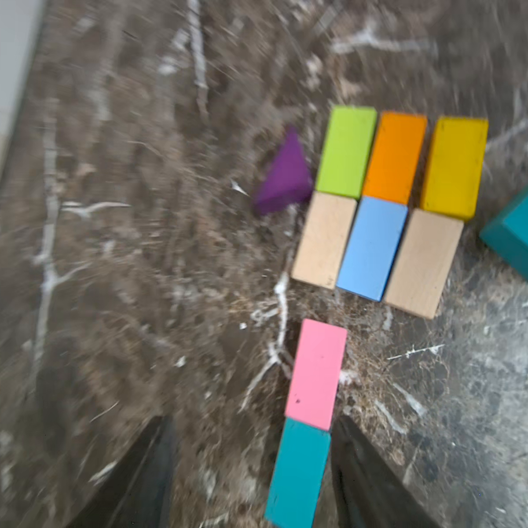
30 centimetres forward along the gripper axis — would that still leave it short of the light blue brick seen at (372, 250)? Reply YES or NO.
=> NO
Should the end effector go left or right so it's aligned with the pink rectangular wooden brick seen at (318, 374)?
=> From what I can see, right.
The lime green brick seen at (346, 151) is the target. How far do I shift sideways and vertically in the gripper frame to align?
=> To center the lime green brick seen at (346, 151) on the tool axis, the gripper moves 7 centimetres right and 6 centimetres up.
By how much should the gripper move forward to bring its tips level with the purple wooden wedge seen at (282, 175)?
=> 14 centimetres in the pointing direction.
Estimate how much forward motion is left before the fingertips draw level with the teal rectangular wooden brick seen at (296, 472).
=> 5 centimetres in the pointing direction.
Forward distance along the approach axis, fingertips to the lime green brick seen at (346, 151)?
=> Something like 16 centimetres.
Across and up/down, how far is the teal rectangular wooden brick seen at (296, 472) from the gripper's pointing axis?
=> Move 3 centimetres right and 11 centimetres down.
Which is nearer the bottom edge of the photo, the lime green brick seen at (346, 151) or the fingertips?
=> The fingertips are nearer the bottom of the photo than the lime green brick seen at (346, 151).
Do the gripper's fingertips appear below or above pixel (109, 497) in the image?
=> In the image, the gripper's fingertips are above pixel (109, 497).
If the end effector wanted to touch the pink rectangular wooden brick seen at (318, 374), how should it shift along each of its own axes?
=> The gripper should go 4 centimetres right, 6 centimetres down and 8 centimetres forward.
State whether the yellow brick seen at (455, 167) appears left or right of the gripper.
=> The answer is right.
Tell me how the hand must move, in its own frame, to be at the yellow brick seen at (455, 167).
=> The fingertips will meet the yellow brick seen at (455, 167) after a gripper-frame move of 13 centimetres right, 5 centimetres up and 13 centimetres forward.
